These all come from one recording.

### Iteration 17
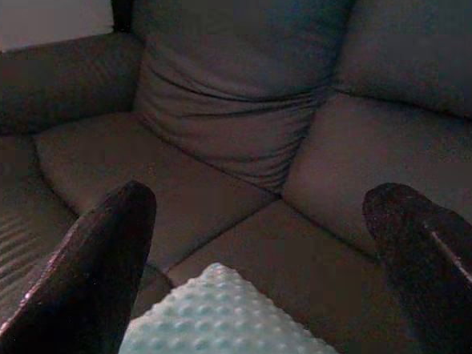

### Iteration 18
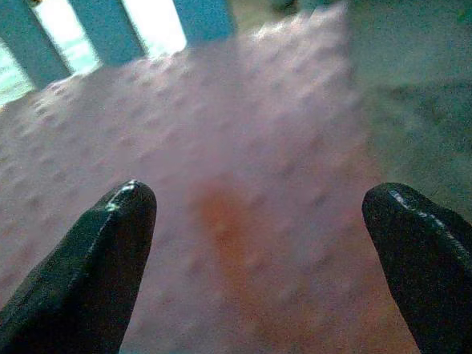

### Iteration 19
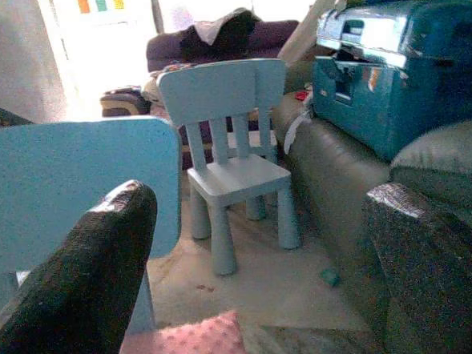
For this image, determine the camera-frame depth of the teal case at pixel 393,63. around 60.4 centimeters
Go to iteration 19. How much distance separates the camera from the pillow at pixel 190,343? around 42.6 centimeters
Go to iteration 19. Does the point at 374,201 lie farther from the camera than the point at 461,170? no
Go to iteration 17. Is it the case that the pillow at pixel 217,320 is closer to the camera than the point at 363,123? yes
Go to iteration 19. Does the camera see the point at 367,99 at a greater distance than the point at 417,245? yes
